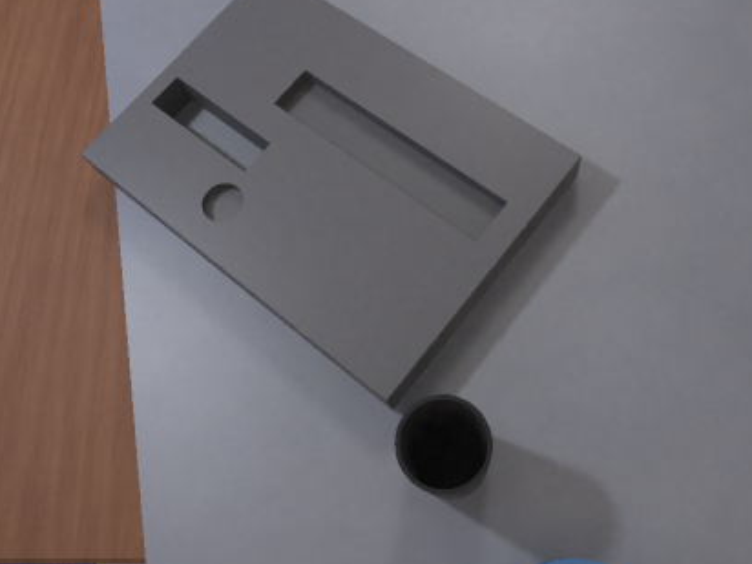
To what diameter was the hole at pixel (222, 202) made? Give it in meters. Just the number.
0.02
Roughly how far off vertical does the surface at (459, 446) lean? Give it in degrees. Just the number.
90
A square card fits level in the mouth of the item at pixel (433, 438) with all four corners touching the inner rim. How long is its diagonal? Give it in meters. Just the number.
0.03
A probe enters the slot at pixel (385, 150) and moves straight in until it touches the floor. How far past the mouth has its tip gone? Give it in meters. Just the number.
0.01
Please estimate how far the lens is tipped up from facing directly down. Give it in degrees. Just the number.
20
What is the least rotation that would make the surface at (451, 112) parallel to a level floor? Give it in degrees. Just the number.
0
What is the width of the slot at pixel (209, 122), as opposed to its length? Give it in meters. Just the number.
0.02
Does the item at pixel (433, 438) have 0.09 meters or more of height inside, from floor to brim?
nope
